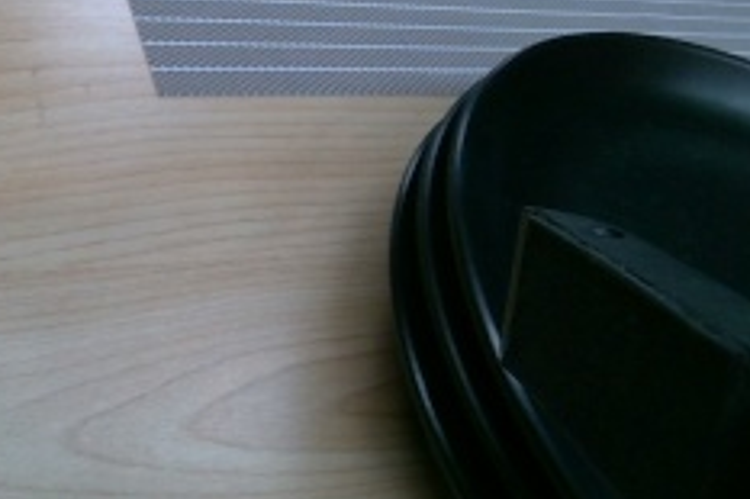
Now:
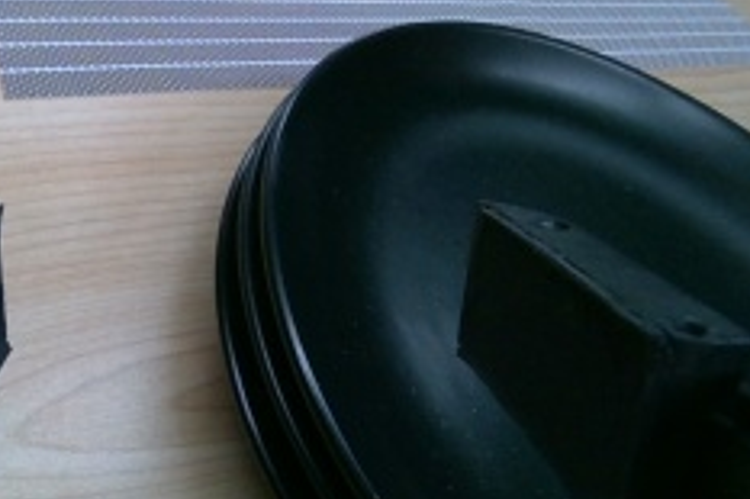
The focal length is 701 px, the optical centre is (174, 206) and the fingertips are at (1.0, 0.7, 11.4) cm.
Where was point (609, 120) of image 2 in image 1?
out of view
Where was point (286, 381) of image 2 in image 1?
[481, 385]
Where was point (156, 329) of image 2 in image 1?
[318, 332]
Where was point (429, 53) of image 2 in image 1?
[596, 65]
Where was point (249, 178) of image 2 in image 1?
[424, 184]
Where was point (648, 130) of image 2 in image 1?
out of view
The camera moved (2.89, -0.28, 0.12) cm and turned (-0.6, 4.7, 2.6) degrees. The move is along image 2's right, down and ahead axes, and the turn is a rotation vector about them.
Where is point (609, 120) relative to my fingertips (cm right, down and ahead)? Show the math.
Match in image 1: out of view, so can't triangulate
Depth by eye ~ 23.5 cm
Right of the camera = (x - centre x) * depth / focal length = (609 - 174) * 23.5 / 701 = 14.6 cm
Down from the camera = (y - centre y) * depth / focal length = (120 - 206) * 23.5 / 701 = -2.9 cm
From the fingertips = (right, down, depth) - fingertips = (14.6, -2.9, 23.5) - (1.0, 0.7, 11.4) = (13.6, -3.6, 12.1) cm
Would closing now pinch that exact spot? no
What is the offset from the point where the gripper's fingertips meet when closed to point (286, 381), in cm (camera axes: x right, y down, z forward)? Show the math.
Match in image 1: (481, 385)
Lens distortion: small
Without the rotation = (481, 385) rotated by (0.6, -4.7, -2.6) degrees = (421, 359)
Disparity in x = 421 - 286 = 135 px
Pixels from centre = 421 - 174 = 247 px
Depth = (focal length * move right - pixels from centre * move ahead) / disparity = (701 * 2.89 - 247 * 0.12) / 135 = (2025.89 - 29.64) / 135 = 1996.25 / 135 = 14.8 cm
Right of the camera = (x - centre x) * depth / focal length = (286 - 174) * 14.8 / 701 = 2.4 cm
Down from the camera = (y - centre y) * depth / focal length = (381 - 206) * 14.8 / 701 = 3.7 cm
From the fingertips = (right, down, depth) - fingertips = (2.4, 3.7, 14.8) - (1.0, 0.7, 11.4) = (1.4, 3.0, 3.4) cm
Would closing now pinch that exact spot? no
